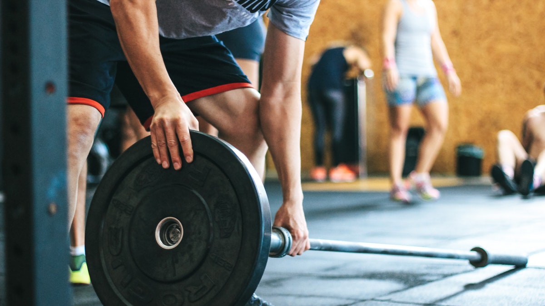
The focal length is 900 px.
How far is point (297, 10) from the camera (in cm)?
318.2
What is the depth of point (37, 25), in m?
2.322
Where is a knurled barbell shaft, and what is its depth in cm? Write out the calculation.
Position in the image: (391, 249)
Endpoints: (271, 240), (526, 259)
Size in the image = √((526 − 271)² + (259 − 240)²) = 256 px
Physical size ≈ 91.1 cm
Depth = focal length × physical size ÷ size in the image = 900 × 91.1 ÷ 256 = 320.3 cm
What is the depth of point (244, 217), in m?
2.728
